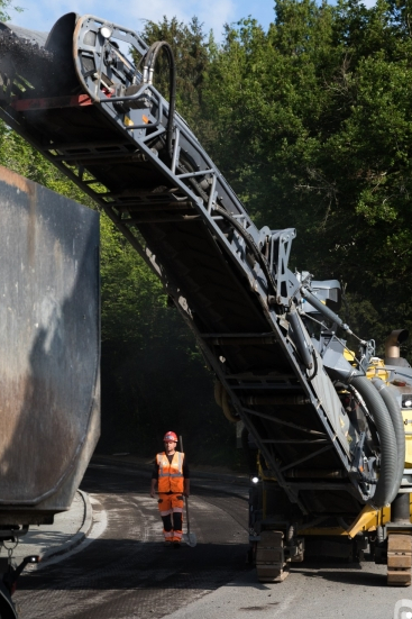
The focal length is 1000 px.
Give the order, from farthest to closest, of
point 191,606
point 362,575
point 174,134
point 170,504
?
point 170,504
point 362,575
point 191,606
point 174,134

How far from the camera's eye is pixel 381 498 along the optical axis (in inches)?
429

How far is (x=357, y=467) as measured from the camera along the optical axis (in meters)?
10.8

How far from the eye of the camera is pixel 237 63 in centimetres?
4265

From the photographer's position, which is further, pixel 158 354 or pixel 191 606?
pixel 158 354

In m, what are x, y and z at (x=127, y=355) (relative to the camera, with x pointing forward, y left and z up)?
(41.47, 3.25, -1.90)

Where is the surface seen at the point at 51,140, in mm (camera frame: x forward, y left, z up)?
(7558, 1166, 1268)

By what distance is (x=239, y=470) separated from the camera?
108ft

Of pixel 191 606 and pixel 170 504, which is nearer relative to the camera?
pixel 191 606

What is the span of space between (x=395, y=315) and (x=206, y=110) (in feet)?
71.7

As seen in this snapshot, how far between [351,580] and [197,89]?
44.3m

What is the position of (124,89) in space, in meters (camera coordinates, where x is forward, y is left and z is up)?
(7.16, 0.58, 1.57)

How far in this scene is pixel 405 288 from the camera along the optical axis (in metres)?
27.6

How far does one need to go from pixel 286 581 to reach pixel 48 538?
5.45 meters

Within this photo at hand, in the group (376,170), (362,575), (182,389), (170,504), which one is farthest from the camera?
(182,389)

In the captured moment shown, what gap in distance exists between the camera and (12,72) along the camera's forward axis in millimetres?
6661

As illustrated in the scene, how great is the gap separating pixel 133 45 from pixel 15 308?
2.81 m

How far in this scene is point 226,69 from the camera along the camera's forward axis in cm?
4192

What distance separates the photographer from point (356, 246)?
27112 millimetres

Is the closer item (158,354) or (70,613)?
(70,613)

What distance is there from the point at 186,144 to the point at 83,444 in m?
3.34

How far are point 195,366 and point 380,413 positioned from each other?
2759 cm

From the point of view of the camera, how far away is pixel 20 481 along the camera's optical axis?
5.17m
